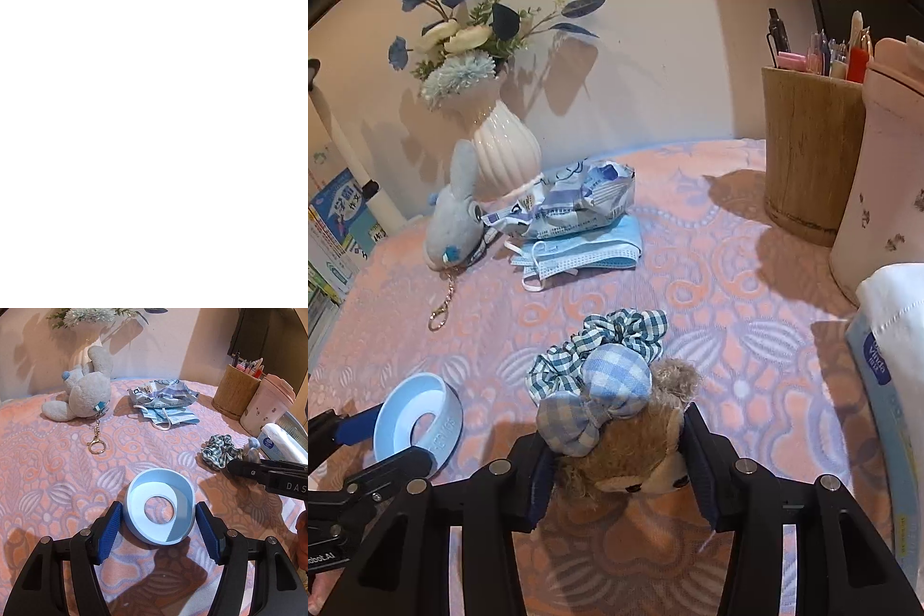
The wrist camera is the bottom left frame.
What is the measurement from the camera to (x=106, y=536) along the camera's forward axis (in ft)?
0.251

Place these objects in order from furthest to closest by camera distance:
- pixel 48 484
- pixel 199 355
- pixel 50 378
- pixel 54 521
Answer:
pixel 199 355 → pixel 50 378 → pixel 48 484 → pixel 54 521

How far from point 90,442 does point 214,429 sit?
0.685ft

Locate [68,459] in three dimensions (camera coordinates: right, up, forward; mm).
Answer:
(-101, 4, 149)

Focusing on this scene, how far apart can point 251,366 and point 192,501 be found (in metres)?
0.330

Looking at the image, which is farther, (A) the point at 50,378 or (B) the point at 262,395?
(A) the point at 50,378

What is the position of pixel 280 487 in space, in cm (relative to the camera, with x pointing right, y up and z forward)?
(10.6, -2.1, 8.6)

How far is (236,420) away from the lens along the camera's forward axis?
11.66 inches

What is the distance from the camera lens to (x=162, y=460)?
0.563 ft

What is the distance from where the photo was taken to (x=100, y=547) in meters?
0.064

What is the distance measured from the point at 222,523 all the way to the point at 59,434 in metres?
0.216

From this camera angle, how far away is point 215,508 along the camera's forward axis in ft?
0.460

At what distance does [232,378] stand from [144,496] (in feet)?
0.982

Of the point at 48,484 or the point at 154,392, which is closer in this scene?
the point at 48,484

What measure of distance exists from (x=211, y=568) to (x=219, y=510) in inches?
2.49

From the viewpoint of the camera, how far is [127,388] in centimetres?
29.5

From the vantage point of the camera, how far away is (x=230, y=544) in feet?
0.206

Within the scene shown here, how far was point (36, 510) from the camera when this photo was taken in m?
0.101

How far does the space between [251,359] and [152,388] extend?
0.456 meters

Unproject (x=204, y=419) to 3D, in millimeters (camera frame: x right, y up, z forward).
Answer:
(99, 82, 263)

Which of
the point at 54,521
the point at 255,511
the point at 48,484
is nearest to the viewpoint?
the point at 54,521

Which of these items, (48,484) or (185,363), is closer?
(48,484)

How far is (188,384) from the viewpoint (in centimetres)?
38.8
